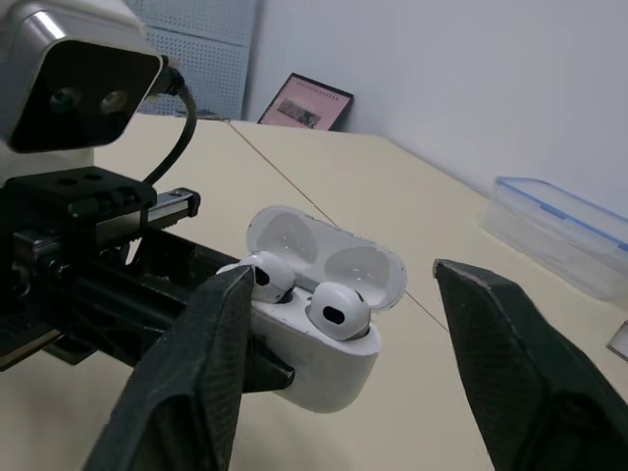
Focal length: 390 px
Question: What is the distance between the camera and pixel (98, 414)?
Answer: 20.2 centimeters

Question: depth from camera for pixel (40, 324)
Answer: 11.7 centimeters

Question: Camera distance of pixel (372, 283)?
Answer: 10.6 centimeters

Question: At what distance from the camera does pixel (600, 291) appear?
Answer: 46.1 centimeters

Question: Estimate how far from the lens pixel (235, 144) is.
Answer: 64.1 centimeters

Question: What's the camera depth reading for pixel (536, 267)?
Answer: 51.7 centimeters

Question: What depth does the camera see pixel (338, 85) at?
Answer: 105.0 centimeters

